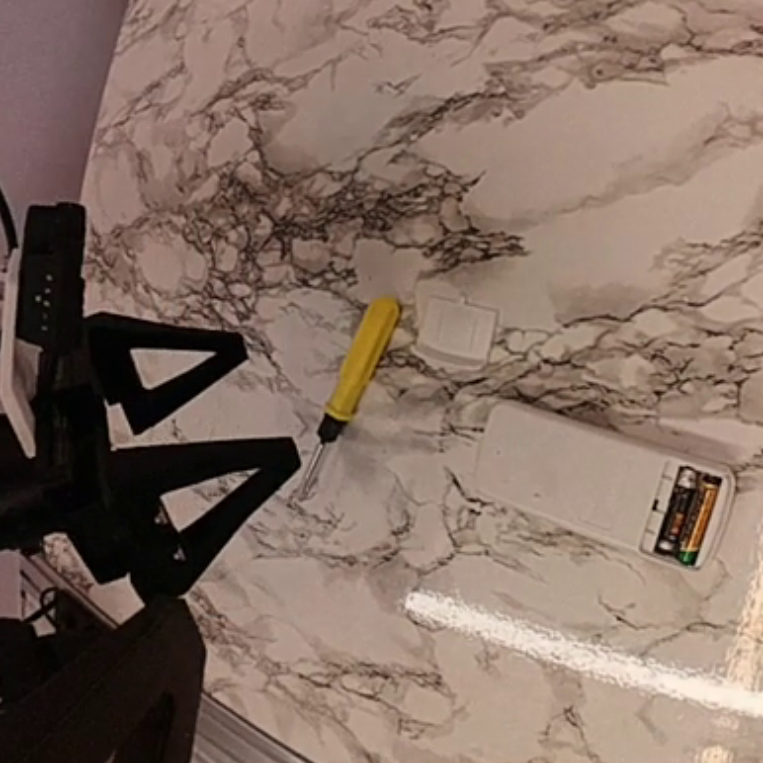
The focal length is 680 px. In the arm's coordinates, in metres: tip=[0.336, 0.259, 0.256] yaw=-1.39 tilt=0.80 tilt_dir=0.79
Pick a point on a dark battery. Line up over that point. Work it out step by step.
Dark battery: pixel (684, 481)
Spot straight below the gripper: (737, 472)
Offset right in the picture ~ -0.024 m
Offset up in the picture ~ -0.003 m
Picture right, in the arm's axes = (cos(yaw), sin(yaw)) = (cos(-1.39), sin(-1.39)) = (0.180, -0.984)
Picture up, in the arm's axes = (-sin(yaw), cos(yaw)) = (0.984, 0.180)
Move = offset right * picture right + offset up * picture up = -0.024 * (0.180, -0.984) + (-0.003) * (0.984, 0.180) = (-0.007, 0.023) m
New position = tip + move = (0.336, 0.259) + (-0.007, 0.023) = (0.329, 0.282) m
Distance to move = sqrt((-0.007)**2 + 0.023**2) = 0.024 m
Lined up before the move (within 0.02 m)? 0.024 >= 0.02, so no
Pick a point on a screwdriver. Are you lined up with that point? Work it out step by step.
Screwdriver: pixel (374, 337)
Spot straight below the gripper: (737, 472)
Offset right in the picture ~ -0.208 m
Offset up in the picture ~ 0.077 m
Picture right, in the arm's axes = (cos(yaw), sin(yaw)) = (cos(-1.39), sin(-1.39)) = (0.180, -0.984)
Picture up, in the arm's axes = (-sin(yaw), cos(yaw)) = (0.984, 0.180)
Move = offset right * picture right + offset up * picture up = -0.208 * (0.180, -0.984) + 0.077 * (0.984, 0.180) = (0.038, 0.219) m
New position = tip + move = (0.336, 0.259) + (0.038, 0.219) = (0.374, 0.478) m
Distance to move = sqrt(0.038**2 + 0.219**2) = 0.222 m
Lined up (within 0.02 m)? 0.222 >= 0.02, so no
